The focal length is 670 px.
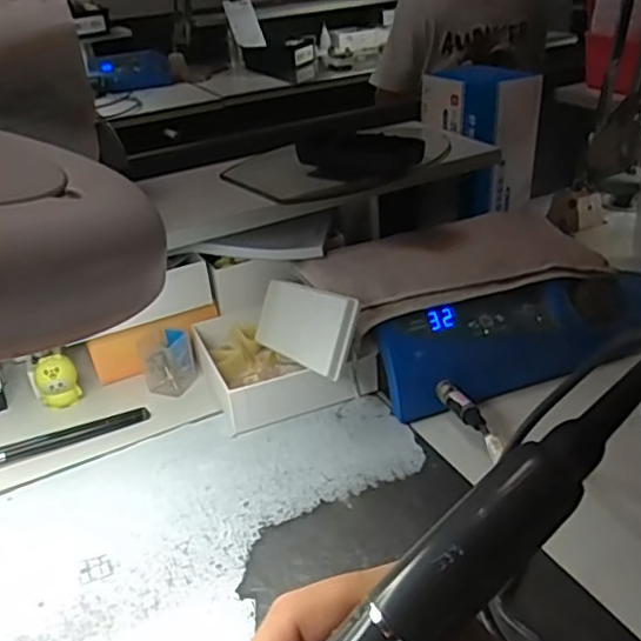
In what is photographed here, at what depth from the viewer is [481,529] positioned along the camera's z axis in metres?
0.205

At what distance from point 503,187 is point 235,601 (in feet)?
1.740

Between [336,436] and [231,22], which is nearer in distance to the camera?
[336,436]

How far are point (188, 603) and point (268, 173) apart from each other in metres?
0.388

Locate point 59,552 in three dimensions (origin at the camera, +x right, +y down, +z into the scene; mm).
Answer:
(-169, 150, 429)

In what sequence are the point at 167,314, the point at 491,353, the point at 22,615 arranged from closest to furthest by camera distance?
the point at 22,615, the point at 491,353, the point at 167,314

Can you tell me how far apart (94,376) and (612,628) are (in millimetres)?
440

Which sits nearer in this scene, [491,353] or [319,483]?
[319,483]

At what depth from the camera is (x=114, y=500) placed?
0.465m

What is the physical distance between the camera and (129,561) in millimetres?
418

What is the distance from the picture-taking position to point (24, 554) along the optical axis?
0.430 meters

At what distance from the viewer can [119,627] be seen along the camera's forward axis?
1.239ft

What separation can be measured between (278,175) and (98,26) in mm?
1600

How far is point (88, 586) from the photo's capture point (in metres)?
0.404

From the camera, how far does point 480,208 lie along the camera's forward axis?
2.456 ft

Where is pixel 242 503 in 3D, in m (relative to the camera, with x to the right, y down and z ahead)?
(-0.053, 0.125, 0.452)

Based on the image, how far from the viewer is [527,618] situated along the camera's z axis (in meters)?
0.361

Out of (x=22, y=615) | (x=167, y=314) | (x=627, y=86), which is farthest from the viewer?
(x=627, y=86)

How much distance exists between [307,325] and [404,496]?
146 millimetres

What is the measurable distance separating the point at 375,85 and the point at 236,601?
5.074 feet

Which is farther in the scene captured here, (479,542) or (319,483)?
(319,483)

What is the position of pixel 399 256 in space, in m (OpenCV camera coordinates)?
(0.068, -0.054, 0.576)

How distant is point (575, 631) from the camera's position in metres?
0.354
